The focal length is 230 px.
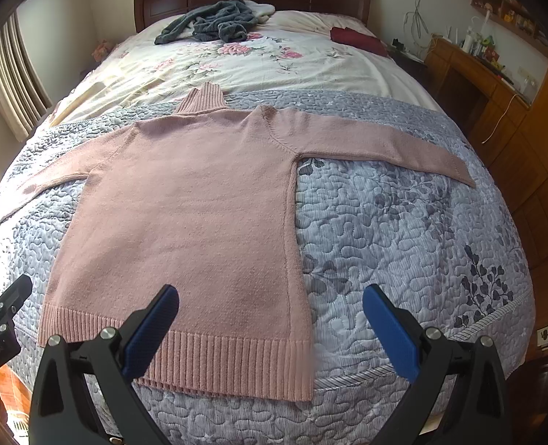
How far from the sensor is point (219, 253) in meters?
0.29

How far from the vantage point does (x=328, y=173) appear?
14.66 inches

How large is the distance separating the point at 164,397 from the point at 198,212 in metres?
0.28

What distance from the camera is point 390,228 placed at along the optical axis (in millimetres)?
318

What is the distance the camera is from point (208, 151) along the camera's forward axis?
41.9cm

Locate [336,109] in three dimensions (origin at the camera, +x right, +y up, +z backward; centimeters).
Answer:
(15.7, 28.2, -49.2)

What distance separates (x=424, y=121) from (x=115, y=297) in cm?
82.1

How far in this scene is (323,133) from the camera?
0.43 meters

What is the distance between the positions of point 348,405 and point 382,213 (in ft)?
0.94

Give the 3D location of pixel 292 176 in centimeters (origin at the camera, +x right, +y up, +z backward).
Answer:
(3.1, 7.4, -35.6)

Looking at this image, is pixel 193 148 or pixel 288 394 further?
pixel 193 148

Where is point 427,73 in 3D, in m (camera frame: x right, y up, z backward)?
(1.305, 1.262, -1.233)

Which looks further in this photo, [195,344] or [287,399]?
[195,344]

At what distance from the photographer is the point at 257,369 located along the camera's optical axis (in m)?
0.22

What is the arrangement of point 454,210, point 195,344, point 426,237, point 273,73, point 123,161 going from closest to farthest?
point 195,344
point 426,237
point 454,210
point 123,161
point 273,73

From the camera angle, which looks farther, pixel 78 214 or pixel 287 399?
pixel 78 214

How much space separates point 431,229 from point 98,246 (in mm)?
550

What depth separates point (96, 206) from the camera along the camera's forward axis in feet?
1.08

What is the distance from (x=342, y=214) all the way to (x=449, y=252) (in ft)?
0.67

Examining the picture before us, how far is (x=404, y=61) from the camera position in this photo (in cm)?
120.4

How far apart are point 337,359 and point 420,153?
44.6cm

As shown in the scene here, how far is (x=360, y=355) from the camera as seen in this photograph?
227mm

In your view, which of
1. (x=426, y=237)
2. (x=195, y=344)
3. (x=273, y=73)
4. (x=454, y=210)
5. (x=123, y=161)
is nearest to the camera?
(x=195, y=344)
